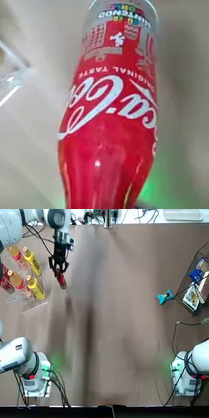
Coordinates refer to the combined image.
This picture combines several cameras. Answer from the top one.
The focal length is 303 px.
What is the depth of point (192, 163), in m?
0.477
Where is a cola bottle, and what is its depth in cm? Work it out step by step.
Position in the image: (108, 139)
Endpoints: (58, 146), (153, 158)
Apparent size = √((153 - 58)² + (158 - 146)²) = 96 px
Real size ≈ 4.7 cm
Depth = focal length × real size / apparent size = 303 × 4.7 / 96 = 14.8 cm
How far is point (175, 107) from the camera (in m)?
0.386
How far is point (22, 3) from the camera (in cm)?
30.4
